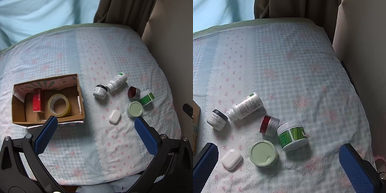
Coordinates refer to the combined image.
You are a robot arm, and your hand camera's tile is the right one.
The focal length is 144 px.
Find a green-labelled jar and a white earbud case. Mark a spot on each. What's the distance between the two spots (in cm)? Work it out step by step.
Green-labelled jar: at (293, 136), depth ≈ 32.8 cm
White earbud case: at (232, 159), depth ≈ 35.3 cm
Offset across the image ≈ 17.4 cm
Depth offset = 35.3 - 32.8 = 2.5 cm
Distance = √(offset across the image² + depth offset²) = √(17.4² + 2.5²) = 17.6 cm
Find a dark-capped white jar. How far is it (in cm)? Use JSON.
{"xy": [217, 120], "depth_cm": 37.8}
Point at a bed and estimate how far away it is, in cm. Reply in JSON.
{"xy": [282, 75], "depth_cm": 49.5}
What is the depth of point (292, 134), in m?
0.330
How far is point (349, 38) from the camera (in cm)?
64.3
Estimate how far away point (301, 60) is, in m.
0.527
